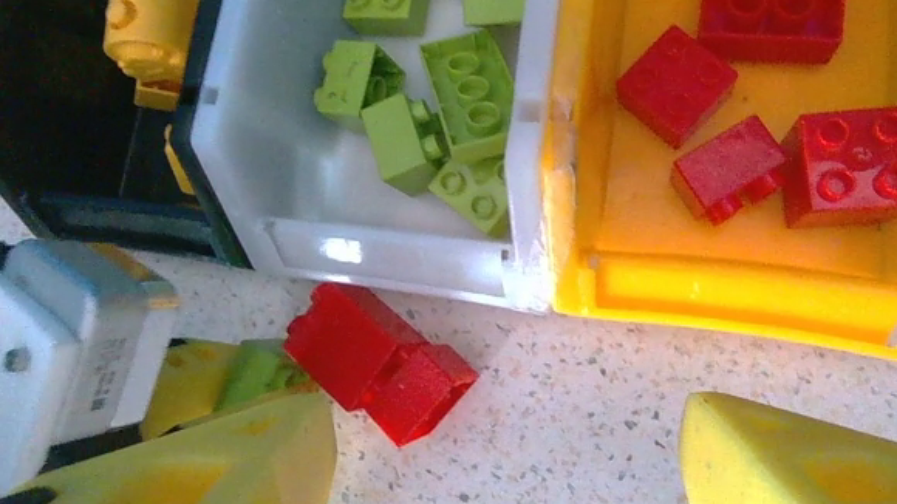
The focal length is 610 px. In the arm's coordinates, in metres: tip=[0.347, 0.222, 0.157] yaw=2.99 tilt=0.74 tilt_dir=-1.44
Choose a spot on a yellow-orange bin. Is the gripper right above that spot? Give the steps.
Yellow-orange bin: at (743, 296)
Where the gripper would land: (601, 382)
Gap right in the picture ~ 0.048 m
Gap up in the picture ~ 0.028 m
Picture right, in the arm's axes = (cos(yaw), sin(yaw)) = (cos(2.99), sin(2.99)) = (-0.989, 0.151)
Picture up, in the arm's axes = (-sin(yaw), cos(yaw)) = (-0.151, -0.989)
Move = gap right * picture right + gap up * picture up = 0.048 * (-0.989, 0.151) + 0.028 * (-0.151, -0.989) = (-0.052, -0.020) m
Target = tip + move = (0.347, 0.222) + (-0.052, -0.020) = (0.295, 0.202) m
Length of the move = sqrt((-0.052)**2 + (-0.020)**2) = 0.056 m
Lined up (within 0.02 m)? 0.056 >= 0.02, so no
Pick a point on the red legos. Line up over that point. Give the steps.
Red legos: at (379, 365)
Where the gripper would land: (601, 382)
Gap right in the picture ~ -0.076 m
Gap up in the picture ~ 0.007 m
Picture right, in the arm's axes = (cos(yaw), sin(yaw)) = (cos(2.99), sin(2.99)) = (-0.989, 0.151)
Picture up, in the arm's axes = (-sin(yaw), cos(yaw)) = (-0.151, -0.989)
Move = gap right * picture right + gap up * picture up = -0.076 * (-0.989, 0.151) + 0.007 * (-0.151, -0.989) = (0.074, -0.018) m
Target = tip + move = (0.347, 0.222) + (0.074, -0.018) = (0.421, 0.204) m
Length of the move = sqrt(0.074**2 + (-0.018)**2) = 0.076 m
Lined up before moving (within 0.02 m)? 0.076 >= 0.02, so no
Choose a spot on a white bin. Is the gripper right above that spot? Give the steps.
White bin: at (387, 257)
Where the gripper would land: (601, 382)
Gap right in the picture ~ -0.070 m
Gap up in the picture ~ 0.045 m
Picture right, in the arm's axes = (cos(yaw), sin(yaw)) = (cos(2.99), sin(2.99)) = (-0.989, 0.151)
Picture up, in the arm's axes = (-sin(yaw), cos(yaw)) = (-0.151, -0.989)
Move = gap right * picture right + gap up * picture up = -0.070 * (-0.989, 0.151) + 0.045 * (-0.151, -0.989) = (0.062, -0.055) m
Target = tip + move = (0.347, 0.222) + (0.062, -0.055) = (0.409, 0.167) m
Length of the move = sqrt(0.062**2 + (-0.055)**2) = 0.083 m
Lined up (within 0.02 m)? 0.083 >= 0.02, so no
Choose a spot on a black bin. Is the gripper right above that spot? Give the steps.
Black bin: at (93, 211)
Where the gripper would land: (601, 382)
Gap right in the picture ~ -0.206 m
Gap up in the picture ~ 0.071 m
Picture right, in the arm's axes = (cos(yaw), sin(yaw)) = (cos(2.99), sin(2.99)) = (-0.989, 0.151)
Picture up, in the arm's axes = (-sin(yaw), cos(yaw)) = (-0.151, -0.989)
Move = gap right * picture right + gap up * picture up = -0.206 * (-0.989, 0.151) + 0.071 * (-0.151, -0.989) = (0.193, -0.101) m
Target = tip + move = (0.347, 0.222) + (0.193, -0.101) = (0.540, 0.121) m
Length of the move = sqrt(0.193**2 + (-0.101)**2) = 0.218 m
Lined up (within 0.02 m)? 0.218 >= 0.02, so no
